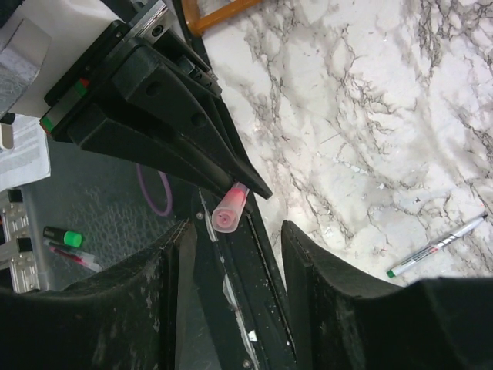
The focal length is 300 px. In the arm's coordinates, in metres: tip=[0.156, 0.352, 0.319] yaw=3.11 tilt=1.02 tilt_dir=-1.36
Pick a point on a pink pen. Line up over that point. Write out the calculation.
Pink pen: pixel (226, 215)
Going straight down, the gripper lands at: (236, 226)
Offset right in the picture ≈ -0.004 m
Offset up in the picture ≈ 0.006 m
Picture right, in the arm's axes = (cos(yaw), sin(yaw)) = (cos(3.11), sin(3.11)) = (-1.000, 0.032)
Picture up, in the arm's axes = (-sin(yaw), cos(yaw)) = (-0.032, -1.000)
Move = offset right · picture right + offset up · picture up = -0.004 · (-1.000, 0.032) + 0.006 · (-0.032, -1.000) = (0.004, -0.006) m
Target = tip + move = (0.156, 0.352) + (0.004, -0.006) = (0.160, 0.346) m
Distance to move = √(0.004² + (-0.006)²) = 0.007 m
Lined up to begin with (within 0.02 m)? 0.007 < 0.02, so yes
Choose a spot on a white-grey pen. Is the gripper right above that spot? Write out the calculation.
White-grey pen: pixel (439, 244)
Going straight down, the gripper lands at: (236, 226)
Offset right in the picture ≈ 0.141 m
Offset up in the picture ≈ -0.030 m
Picture right, in the arm's axes = (cos(yaw), sin(yaw)) = (cos(3.11), sin(3.11)) = (-1.000, 0.032)
Picture up, in the arm's axes = (-sin(yaw), cos(yaw)) = (-0.032, -1.000)
Move = offset right · picture right + offset up · picture up = 0.141 · (-1.000, 0.032) + (-0.030) · (-0.032, -1.000) = (-0.140, 0.035) m
Target = tip + move = (0.156, 0.352) + (-0.140, 0.035) = (0.016, 0.387) m
Distance to move = √((-0.140)² + 0.035²) = 0.144 m
Lined up (within 0.02 m)? 0.144 ≥ 0.02, so no
